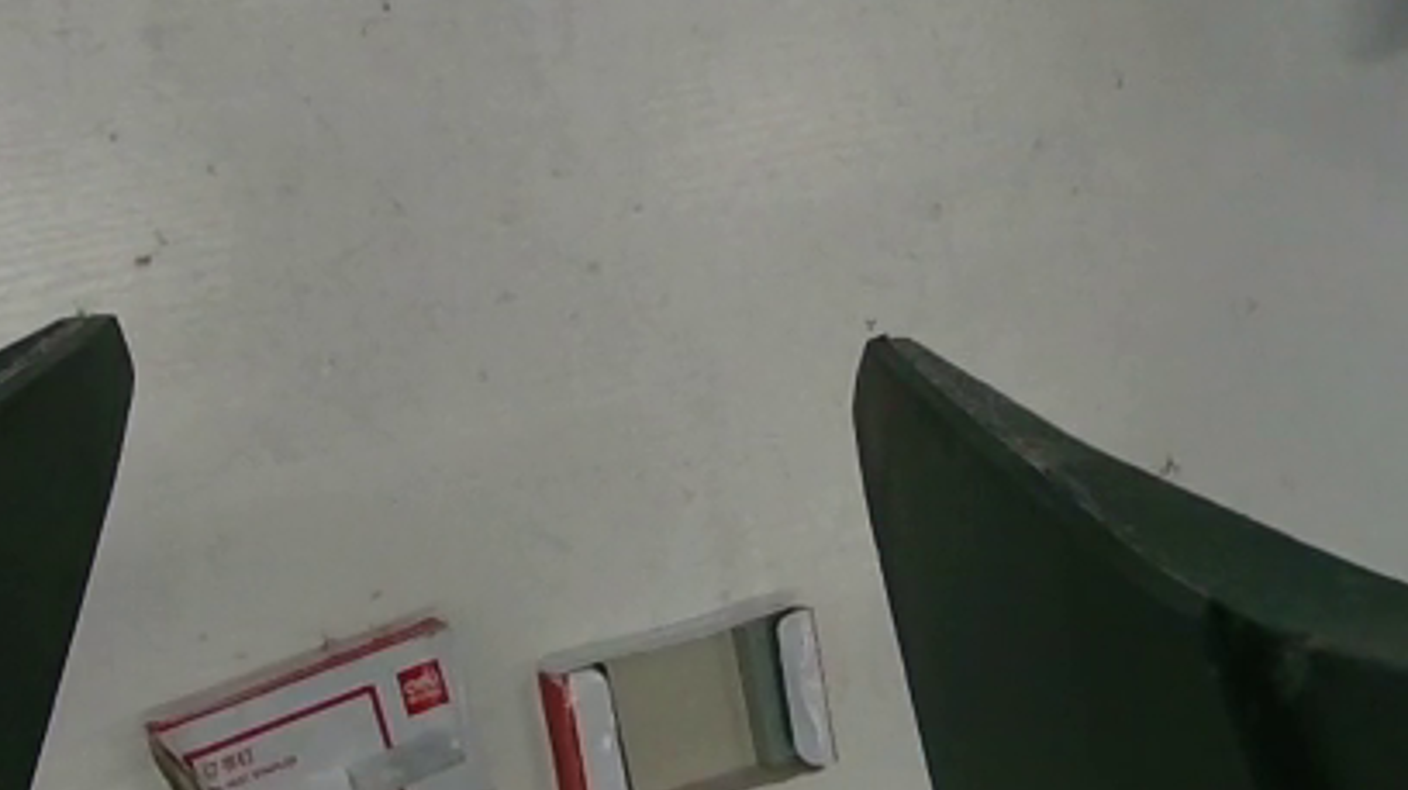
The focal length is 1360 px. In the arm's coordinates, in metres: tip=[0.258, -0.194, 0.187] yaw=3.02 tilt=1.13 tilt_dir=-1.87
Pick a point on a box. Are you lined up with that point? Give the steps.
Box: pixel (305, 760)
Spot straight below the gripper: (247, 428)
Error right in the picture: about 0.015 m
Error up in the picture: about -0.070 m
Picture right, in the arm's axes = (cos(yaw), sin(yaw)) = (cos(3.02), sin(3.02)) = (-0.993, 0.121)
Picture up, in the arm's axes = (-sin(yaw), cos(yaw)) = (-0.121, -0.993)
Move = error right * picture right + error up * picture up = 0.015 * (-0.993, 0.121) + (-0.070) * (-0.121, -0.993) = (-0.006, 0.071) m
Goal = tip + move = (0.258, -0.194) + (-0.006, 0.071) = (0.252, -0.123) m
Distance to move = sqrt((-0.006)^2 + 0.071^2) = 0.071 m
Lined up (within 0.02 m)? 0.071 >= 0.02, so no
